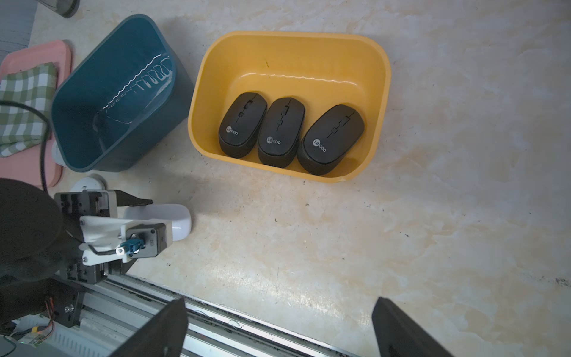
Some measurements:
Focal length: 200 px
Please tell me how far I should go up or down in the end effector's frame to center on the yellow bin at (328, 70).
Up: 3.9 inches
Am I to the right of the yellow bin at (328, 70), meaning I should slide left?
No
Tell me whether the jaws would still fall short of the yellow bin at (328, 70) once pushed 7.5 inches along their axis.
Yes
